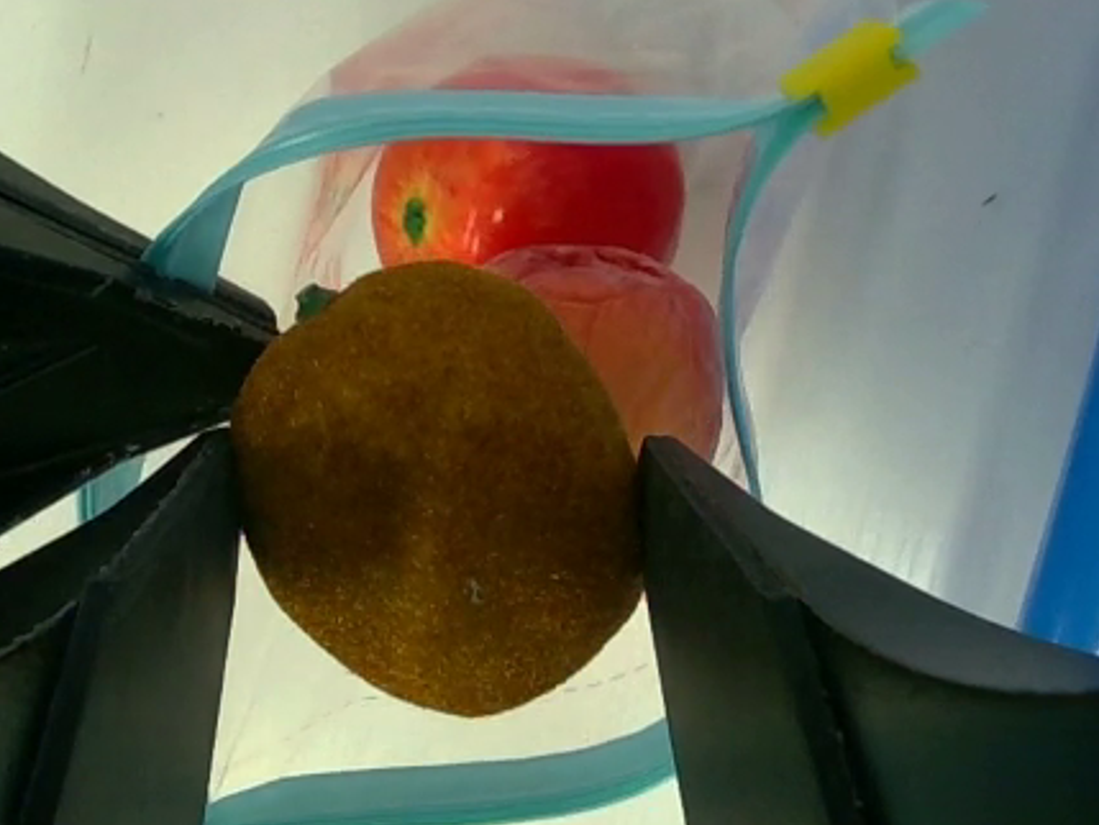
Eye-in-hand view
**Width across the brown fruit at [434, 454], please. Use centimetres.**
Something like 5.3 cm.

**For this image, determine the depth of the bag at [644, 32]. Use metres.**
Maybe 0.296 m.

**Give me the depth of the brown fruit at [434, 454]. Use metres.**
About 0.126 m.

